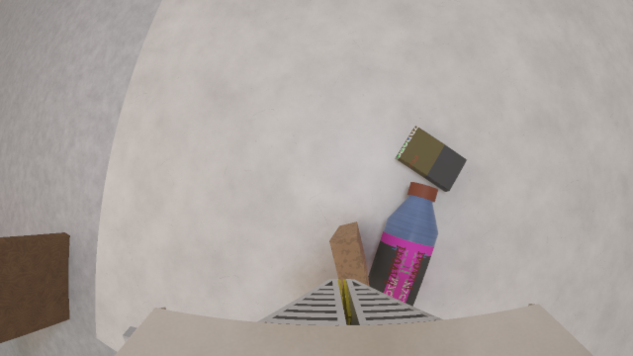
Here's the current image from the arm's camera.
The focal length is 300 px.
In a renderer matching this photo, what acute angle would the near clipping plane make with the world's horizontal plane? 9°
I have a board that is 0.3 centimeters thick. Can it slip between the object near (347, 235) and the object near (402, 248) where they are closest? Yes
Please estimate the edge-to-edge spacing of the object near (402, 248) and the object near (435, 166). 0.8 centimeters
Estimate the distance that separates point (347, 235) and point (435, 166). 14.4 centimeters
